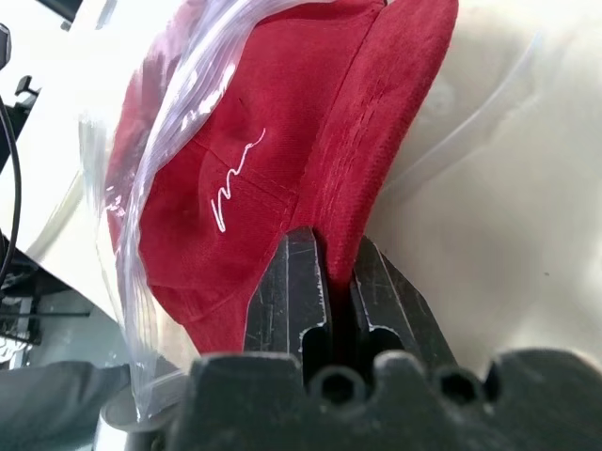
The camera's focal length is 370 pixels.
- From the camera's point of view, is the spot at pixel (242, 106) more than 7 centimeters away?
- Yes
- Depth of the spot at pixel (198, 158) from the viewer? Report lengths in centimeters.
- 17.7 centimeters
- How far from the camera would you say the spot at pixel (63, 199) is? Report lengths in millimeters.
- 348 millimeters
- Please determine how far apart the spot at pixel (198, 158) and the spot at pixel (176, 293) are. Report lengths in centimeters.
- 6.4 centimeters
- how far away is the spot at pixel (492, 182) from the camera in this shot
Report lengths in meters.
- 0.121 meters
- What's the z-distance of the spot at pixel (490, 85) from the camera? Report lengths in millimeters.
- 132 millimeters
